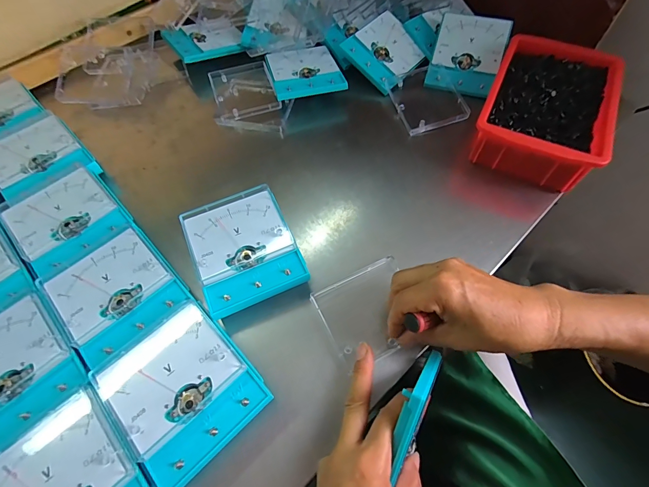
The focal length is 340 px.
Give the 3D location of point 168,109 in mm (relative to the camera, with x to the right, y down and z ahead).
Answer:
(-226, -193, 492)

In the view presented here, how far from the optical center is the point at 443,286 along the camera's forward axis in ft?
0.808

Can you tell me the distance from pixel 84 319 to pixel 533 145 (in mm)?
476

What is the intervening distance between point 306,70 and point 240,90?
0.103m

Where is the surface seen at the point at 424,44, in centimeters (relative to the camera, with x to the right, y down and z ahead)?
(14.9, -29.5, 50.4)

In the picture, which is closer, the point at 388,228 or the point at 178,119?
the point at 388,228

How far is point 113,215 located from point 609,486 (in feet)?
4.247

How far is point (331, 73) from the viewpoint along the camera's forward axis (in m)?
0.474

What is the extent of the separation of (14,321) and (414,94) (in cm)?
52.7

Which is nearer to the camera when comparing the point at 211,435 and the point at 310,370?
the point at 211,435

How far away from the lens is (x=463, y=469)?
0.451 metres

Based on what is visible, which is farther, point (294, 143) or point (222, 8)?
point (222, 8)

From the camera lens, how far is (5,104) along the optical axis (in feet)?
1.465

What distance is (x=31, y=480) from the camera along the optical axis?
0.805 feet

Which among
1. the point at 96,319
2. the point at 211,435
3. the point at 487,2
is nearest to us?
the point at 211,435

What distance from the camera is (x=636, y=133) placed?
0.662 meters

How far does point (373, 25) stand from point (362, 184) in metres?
0.264

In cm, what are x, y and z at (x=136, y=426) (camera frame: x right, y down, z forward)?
(-14.4, 14.0, 26.0)

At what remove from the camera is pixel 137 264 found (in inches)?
13.00

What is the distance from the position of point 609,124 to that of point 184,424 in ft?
1.669

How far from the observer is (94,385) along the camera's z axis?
0.904ft

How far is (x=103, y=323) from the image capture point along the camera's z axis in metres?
0.305

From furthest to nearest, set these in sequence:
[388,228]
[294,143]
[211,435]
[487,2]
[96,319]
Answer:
[487,2] > [294,143] > [388,228] > [96,319] > [211,435]
